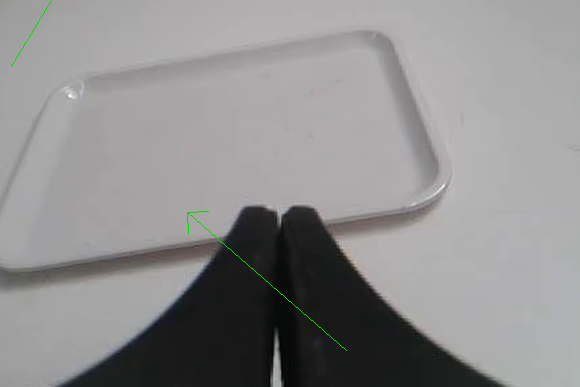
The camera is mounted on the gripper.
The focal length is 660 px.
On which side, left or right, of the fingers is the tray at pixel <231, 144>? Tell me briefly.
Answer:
Left!
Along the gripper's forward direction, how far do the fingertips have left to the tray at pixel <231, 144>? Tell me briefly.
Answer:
11.9in along the approach axis.
